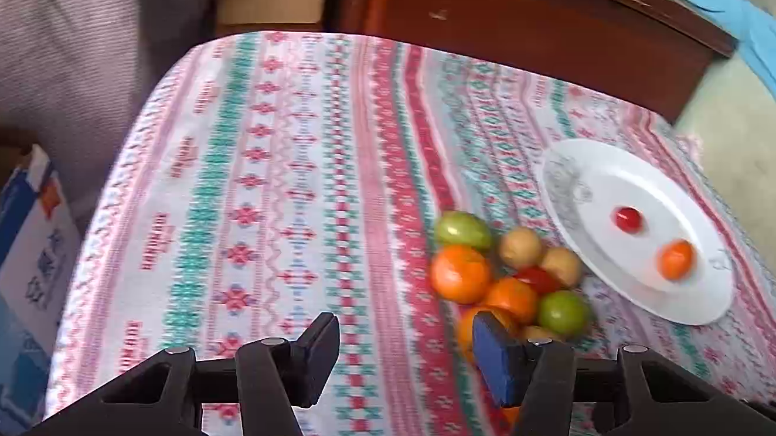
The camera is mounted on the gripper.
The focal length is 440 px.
- In standard image pixel coordinates, would the check x(the small orange at (459, 273)) < x(the cherry tomato at (626, 218)) pass?
= yes
- A list of the two items meant to run from left to right was accidentally written right to left. Which item heads that mistaken list, the small orange at (459, 273) or the cherry tomato at (626, 218)?
= the cherry tomato
